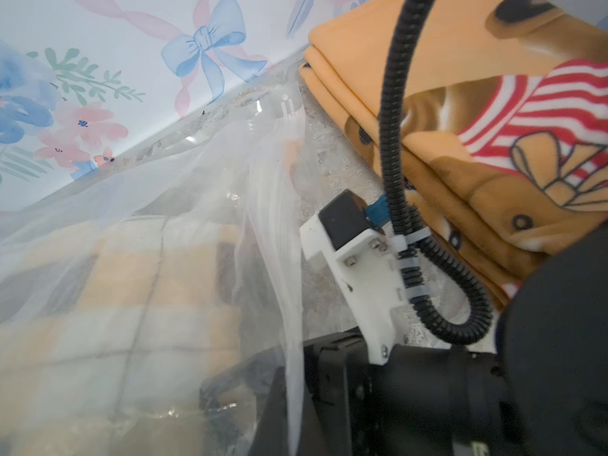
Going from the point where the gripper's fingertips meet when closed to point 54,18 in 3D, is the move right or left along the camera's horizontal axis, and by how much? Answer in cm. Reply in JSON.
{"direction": "left", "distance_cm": 31.3}

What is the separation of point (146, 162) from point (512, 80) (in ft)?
1.722

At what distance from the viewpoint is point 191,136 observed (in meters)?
0.428

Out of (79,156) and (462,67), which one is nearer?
(462,67)

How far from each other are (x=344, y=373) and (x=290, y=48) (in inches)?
20.65

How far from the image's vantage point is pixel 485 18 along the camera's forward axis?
0.362 meters

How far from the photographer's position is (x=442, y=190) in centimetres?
29.0

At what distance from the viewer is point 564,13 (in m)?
0.340

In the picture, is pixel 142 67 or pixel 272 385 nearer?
pixel 272 385

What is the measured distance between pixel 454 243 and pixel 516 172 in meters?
0.092

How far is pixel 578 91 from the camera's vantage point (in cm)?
28.9

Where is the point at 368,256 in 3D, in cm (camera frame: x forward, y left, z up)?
(15.3, -3.7, -1.6)

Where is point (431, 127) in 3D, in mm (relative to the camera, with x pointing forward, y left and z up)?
(314, -150, 112)

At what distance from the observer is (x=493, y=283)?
0.256m

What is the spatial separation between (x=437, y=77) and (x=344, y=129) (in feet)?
0.421

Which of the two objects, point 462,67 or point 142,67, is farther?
point 142,67

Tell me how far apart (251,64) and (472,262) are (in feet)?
1.498

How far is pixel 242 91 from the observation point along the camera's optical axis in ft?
1.521

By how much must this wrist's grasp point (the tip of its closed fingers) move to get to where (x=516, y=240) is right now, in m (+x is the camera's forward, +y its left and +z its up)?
(0.147, -0.196, 0.041)

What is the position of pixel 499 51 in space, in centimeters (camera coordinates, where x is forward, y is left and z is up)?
(33.7, -24.2, 20.7)

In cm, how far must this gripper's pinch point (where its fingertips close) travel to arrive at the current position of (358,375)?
3.7

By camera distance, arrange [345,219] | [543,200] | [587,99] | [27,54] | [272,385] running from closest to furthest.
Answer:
1. [272,385]
2. [345,219]
3. [543,200]
4. [587,99]
5. [27,54]

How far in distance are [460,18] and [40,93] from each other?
1.996 feet

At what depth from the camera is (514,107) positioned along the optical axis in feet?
0.981

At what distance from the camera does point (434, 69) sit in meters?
0.347

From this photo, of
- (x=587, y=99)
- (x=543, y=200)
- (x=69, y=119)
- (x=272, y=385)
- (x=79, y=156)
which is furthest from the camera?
(x=79, y=156)
